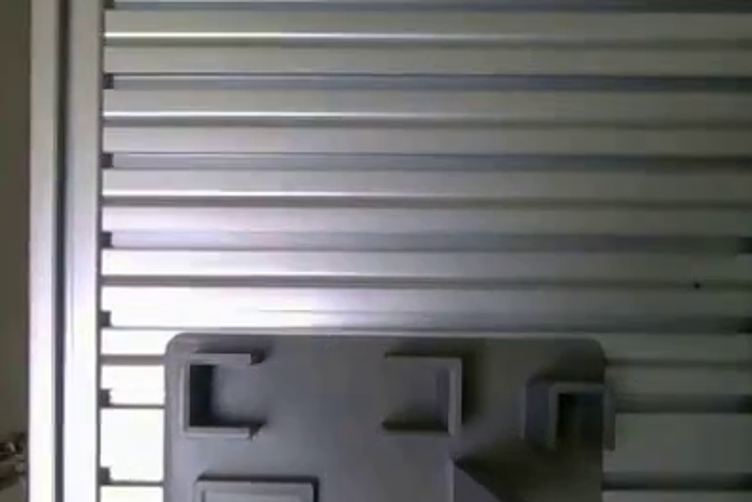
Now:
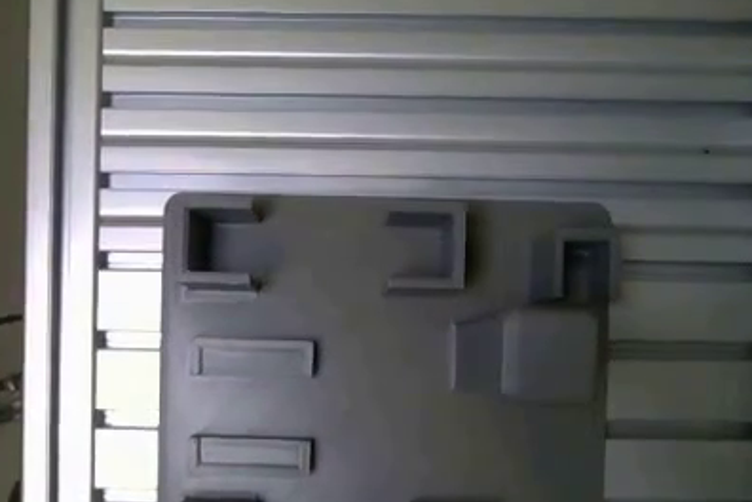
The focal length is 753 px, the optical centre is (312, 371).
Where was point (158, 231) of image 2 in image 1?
[160, 369]
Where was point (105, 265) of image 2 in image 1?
[107, 402]
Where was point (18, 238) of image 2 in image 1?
[17, 284]
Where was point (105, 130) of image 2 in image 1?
[105, 270]
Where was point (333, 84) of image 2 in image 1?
[330, 223]
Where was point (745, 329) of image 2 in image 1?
[736, 461]
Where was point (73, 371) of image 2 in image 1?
out of view
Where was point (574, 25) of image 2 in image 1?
[567, 163]
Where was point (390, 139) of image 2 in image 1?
[386, 277]
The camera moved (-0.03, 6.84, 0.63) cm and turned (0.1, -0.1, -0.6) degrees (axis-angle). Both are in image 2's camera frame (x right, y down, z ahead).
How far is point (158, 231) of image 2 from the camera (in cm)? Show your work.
Match in image 1: (160, 369)
Lens distortion: small
With the camera's turn undone = (160, 369) rotated by (-0.1, 0.1, 0.6) degrees = (161, 369)
Parallax in y = 369 - 231 = 138 px
Pixels from centre = 369 - 371 = -2 px
Depth = (focal length * move down - pixels from centre * move ahead) / parallax = (753 * 6.84 - (-2) * 0.63) / 138 = (5150.52 - (-1.26)) / 138 = 5151.78 / 138 = 37.3 cm
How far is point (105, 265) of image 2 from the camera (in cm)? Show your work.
Match in image 1: (107, 402)
Lens distortion: small
With the camera's turn undone = (107, 402) rotated by (-0.1, 0.1, 0.6) degrees = (108, 401)
Parallax in y = 401 - 265 = 136 px
Pixels from centre = 401 - 371 = 30 px
Depth = (focal length * move down - pixels from centre * move ahead) / parallax = (753 * 6.84 - 30 * 0.63) / 136 = (5150.52 - 18.9) / 136 = 5131.62 / 136 = 37.7 cm
